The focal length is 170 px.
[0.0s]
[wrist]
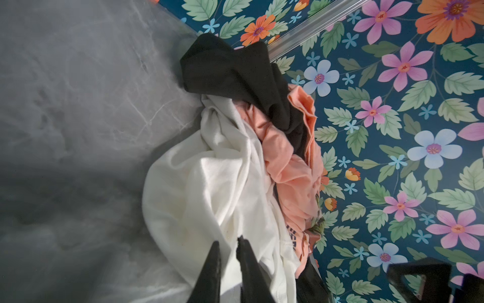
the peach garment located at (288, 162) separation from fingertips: 12.1 centimeters
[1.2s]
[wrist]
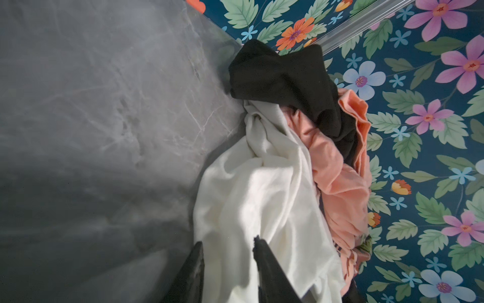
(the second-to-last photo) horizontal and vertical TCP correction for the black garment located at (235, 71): 0.5 centimeters right, 8.1 centimeters up
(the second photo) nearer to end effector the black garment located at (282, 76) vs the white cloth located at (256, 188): the white cloth
